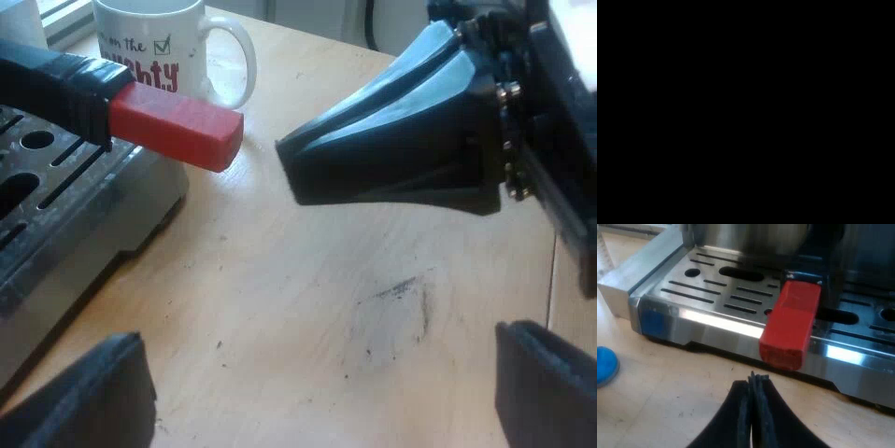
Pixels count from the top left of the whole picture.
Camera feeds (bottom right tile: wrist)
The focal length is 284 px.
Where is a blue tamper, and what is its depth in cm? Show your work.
Pixel: (604, 364)
Edges: (608, 348), (608, 382)
Apparent size = 382 - 348 = 34 px
Real size ≈ 3.7 cm
Depth = focal length · real size / apparent size = 284 · 3.7 / 34 = 30.9 cm
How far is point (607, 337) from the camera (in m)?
0.35
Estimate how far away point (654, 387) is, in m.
0.30
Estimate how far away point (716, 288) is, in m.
0.32
